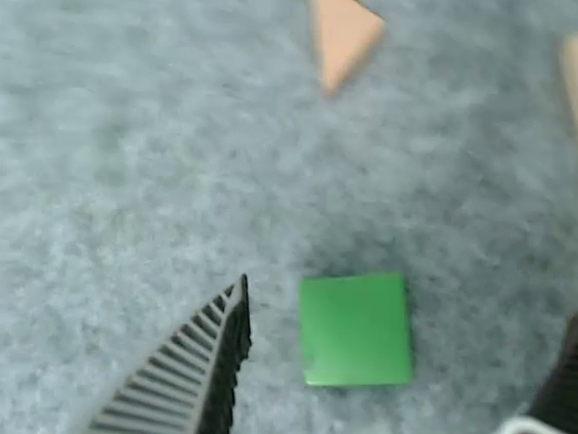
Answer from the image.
Between pixel 74,387 and pixel 304,316, the more distant from the lens is pixel 74,387.
Judging by eye, the green square at 355,328 is 5.9 in from the camera.
distance from pixel 299,341 to the green square at 355,328 is roughly 0.9 in
Measured from the camera, pixel 123,55 sits behind pixel 299,341 by 1.2 in.
From the camera's viewpoint, the farther of pixel 145,149 and pixel 491,84 is pixel 145,149.
Relative to the camera, pixel 121,343 sits at a depth of 6.9 in.
Pixel 74,387 and pixel 121,343 are 1.0 in apart.
